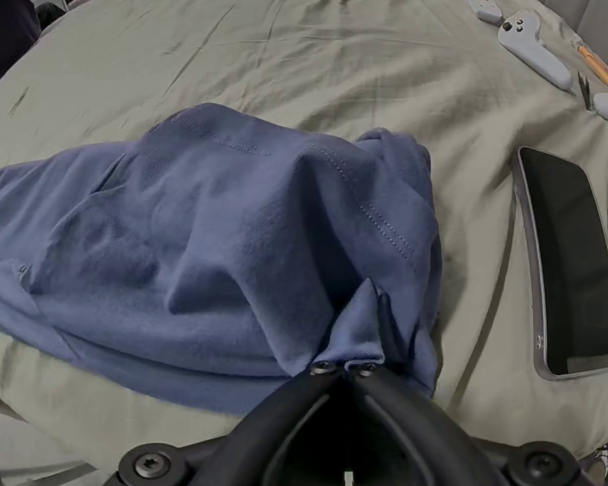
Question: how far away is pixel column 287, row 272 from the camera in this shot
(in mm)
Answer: about 111 mm

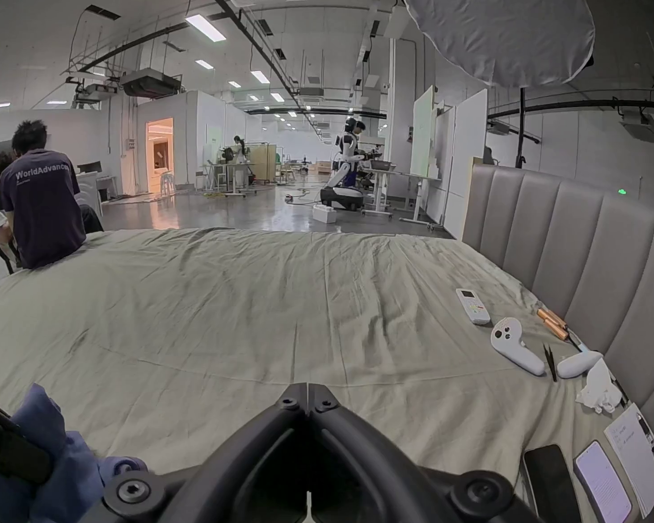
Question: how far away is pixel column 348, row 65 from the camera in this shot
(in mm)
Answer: about 5936 mm

